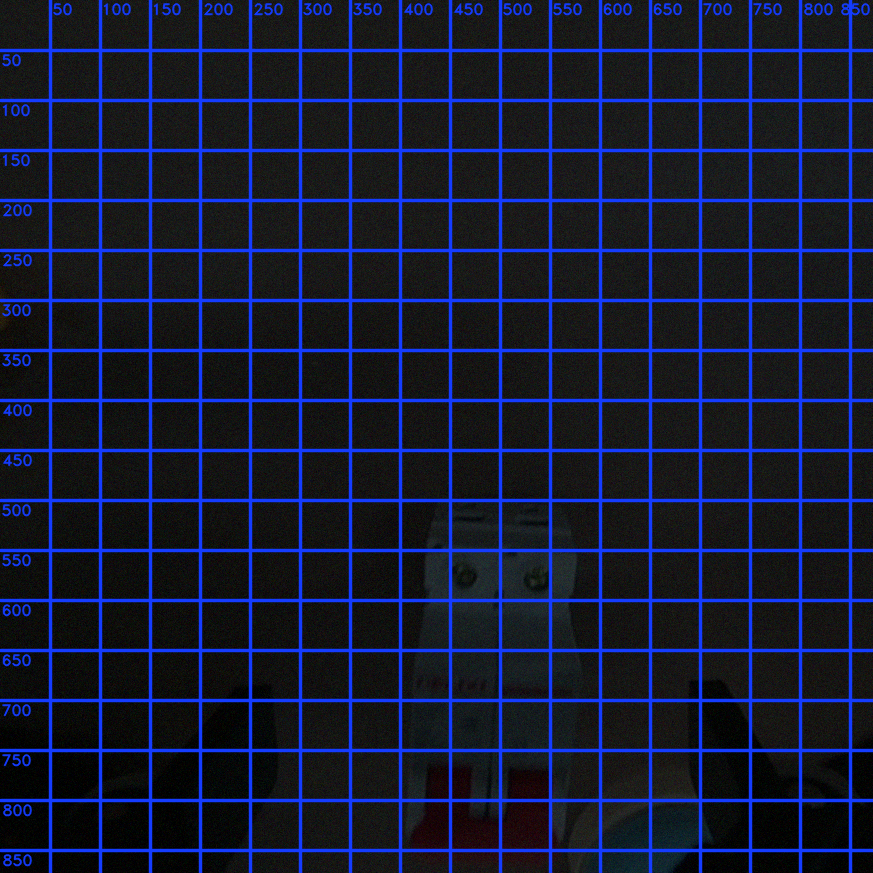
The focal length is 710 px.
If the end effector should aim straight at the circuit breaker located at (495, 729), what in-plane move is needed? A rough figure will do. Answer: 4 mm to the right, 1 mm down
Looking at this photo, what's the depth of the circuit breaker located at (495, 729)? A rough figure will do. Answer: 150 mm
